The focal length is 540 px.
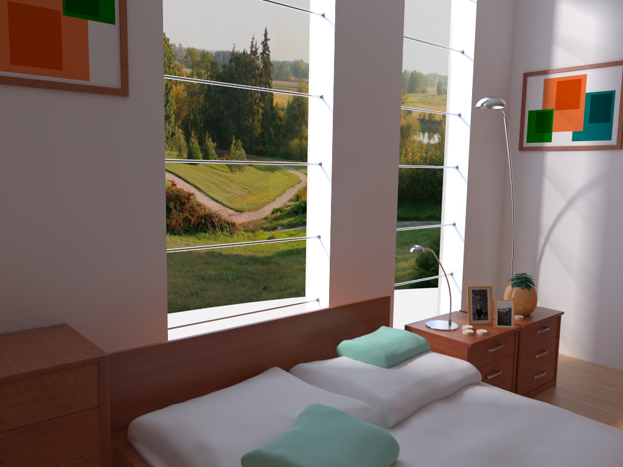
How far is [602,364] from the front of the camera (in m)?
3.37

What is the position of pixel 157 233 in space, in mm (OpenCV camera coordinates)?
(-609, -1, 2132)

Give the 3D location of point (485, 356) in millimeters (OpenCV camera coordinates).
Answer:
(808, 573, 2509)

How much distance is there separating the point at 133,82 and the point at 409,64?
150 inches

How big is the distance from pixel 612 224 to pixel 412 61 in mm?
2720

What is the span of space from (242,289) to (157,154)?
9.42ft

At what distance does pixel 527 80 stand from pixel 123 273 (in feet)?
9.54

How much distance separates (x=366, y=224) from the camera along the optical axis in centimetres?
291

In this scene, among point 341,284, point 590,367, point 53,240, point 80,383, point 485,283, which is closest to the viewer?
point 80,383

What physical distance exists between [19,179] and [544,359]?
8.67 ft

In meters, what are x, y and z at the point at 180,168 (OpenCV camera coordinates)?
(-1.07, -0.54, 4.42)

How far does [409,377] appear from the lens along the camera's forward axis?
2.08 meters

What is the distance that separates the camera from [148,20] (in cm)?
202

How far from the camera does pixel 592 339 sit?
11.2 ft

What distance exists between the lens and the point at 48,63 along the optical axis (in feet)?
5.94

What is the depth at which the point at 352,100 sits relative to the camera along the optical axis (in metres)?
2.75

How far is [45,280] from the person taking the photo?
1878 mm

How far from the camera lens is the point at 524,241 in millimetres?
3704

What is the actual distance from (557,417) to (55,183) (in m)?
1.96

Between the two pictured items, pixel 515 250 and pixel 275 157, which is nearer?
pixel 515 250

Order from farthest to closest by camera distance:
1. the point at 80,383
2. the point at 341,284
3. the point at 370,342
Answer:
the point at 341,284, the point at 370,342, the point at 80,383

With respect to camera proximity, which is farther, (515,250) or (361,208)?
(515,250)

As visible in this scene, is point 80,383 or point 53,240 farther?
point 53,240
